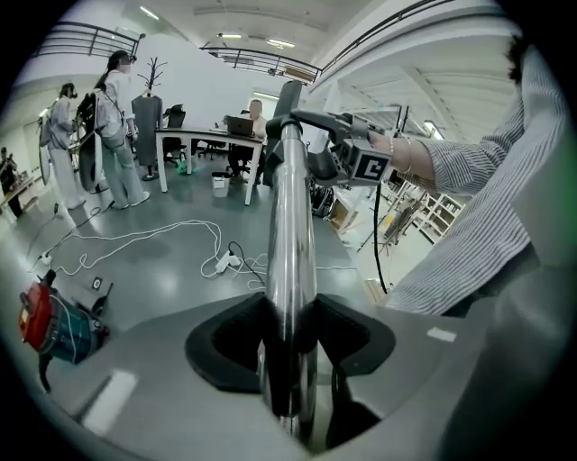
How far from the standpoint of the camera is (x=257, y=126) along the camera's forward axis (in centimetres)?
161.4

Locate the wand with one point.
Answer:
[289,225]

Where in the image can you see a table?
(203, 135)

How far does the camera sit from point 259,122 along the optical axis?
5.327 feet
